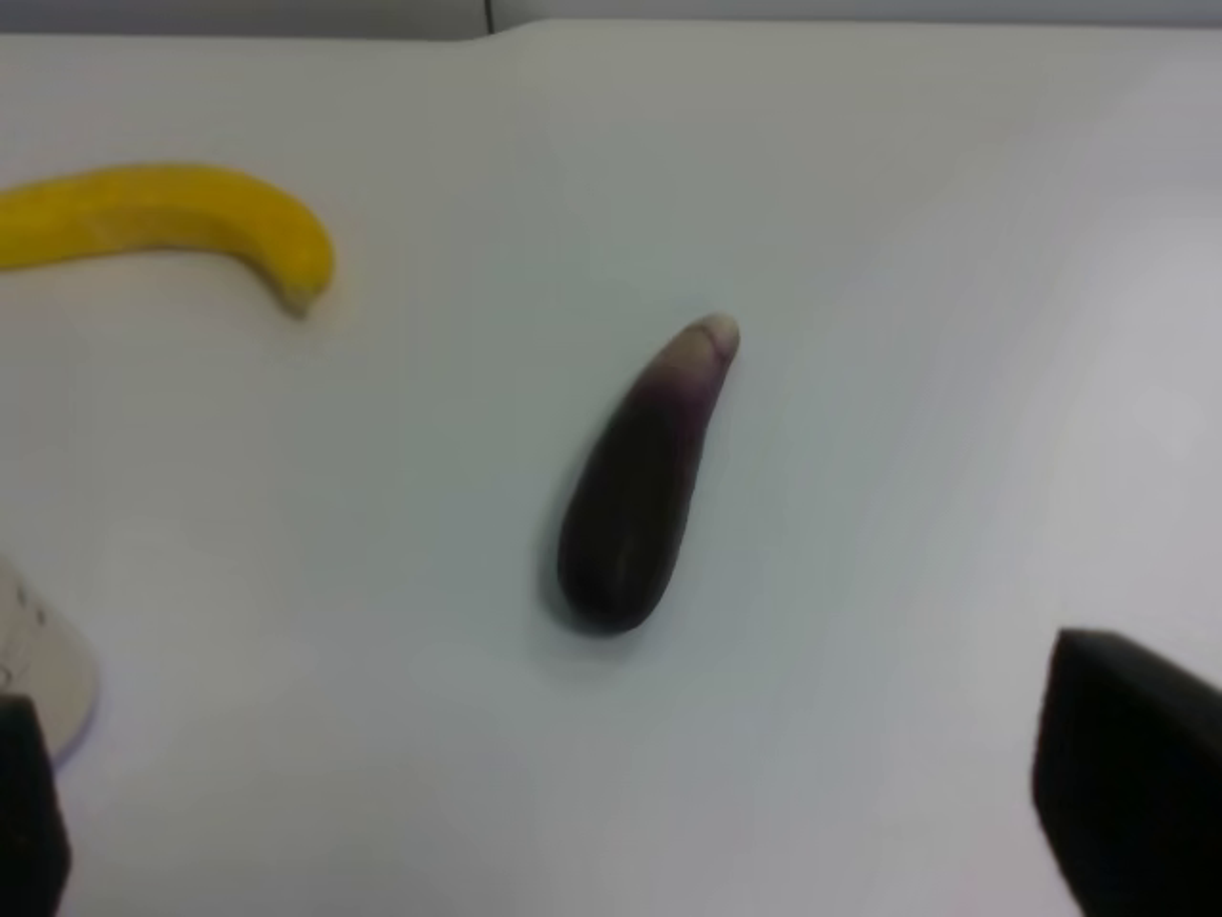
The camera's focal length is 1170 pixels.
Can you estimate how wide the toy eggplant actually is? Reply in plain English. To grasp the toy eggplant, the gripper must open about 4.0 centimeters.
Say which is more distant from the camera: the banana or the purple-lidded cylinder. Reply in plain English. Checking the banana against the purple-lidded cylinder, the farther from the camera turns out to be the banana.
